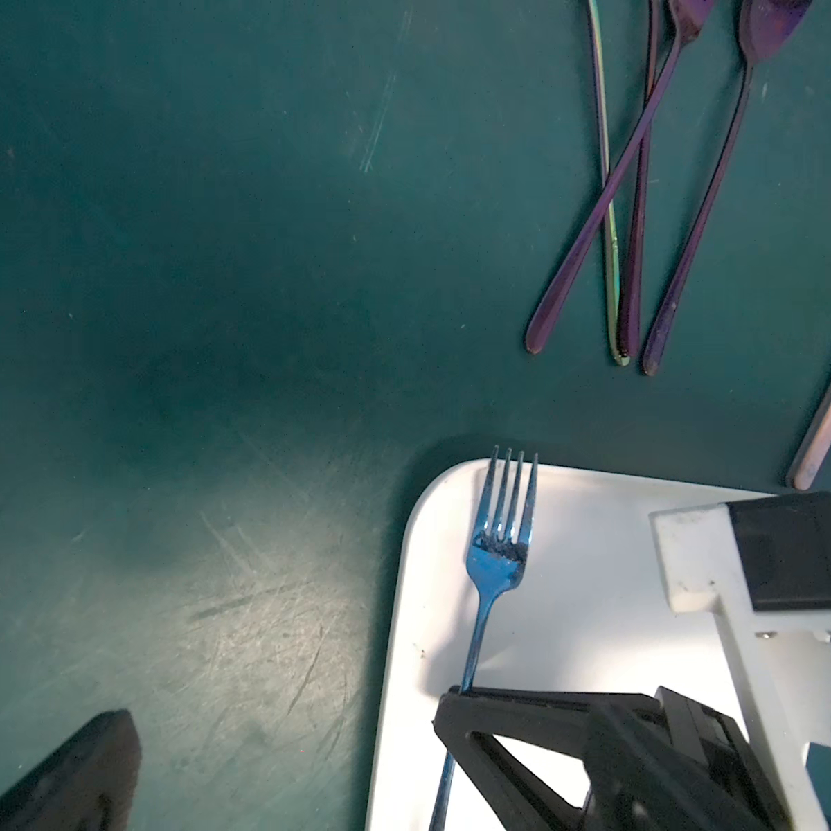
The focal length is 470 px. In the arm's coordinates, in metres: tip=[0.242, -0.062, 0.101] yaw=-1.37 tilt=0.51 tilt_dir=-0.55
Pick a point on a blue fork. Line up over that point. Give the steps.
Blue fork: pixel (501, 532)
Going straight down, the gripper lands at: (282, 542)
Gap right in the picture ≈ 0.092 m
Gap up in the picture ≈ -0.004 m
Picture right, in the arm's axes = (cos(yaw), sin(yaw)) = (cos(-1.37), sin(-1.37)) = (0.199, -0.980)
Picture up, in the arm's axes = (-sin(yaw), cos(yaw)) = (0.980, 0.199)
Move = gap right × picture right + gap up × picture up = 0.092 × (0.199, -0.980) + (-0.004) × (0.980, 0.199) = (0.014, -0.091) m
Goal = tip + move = (0.242, -0.062) + (0.014, -0.091) = (0.256, -0.153) m
Length of the move = √(0.014² + (-0.091)²) = 0.092 m
Lined up before the move (within 0.02 m)? 0.092 ≥ 0.02, so no
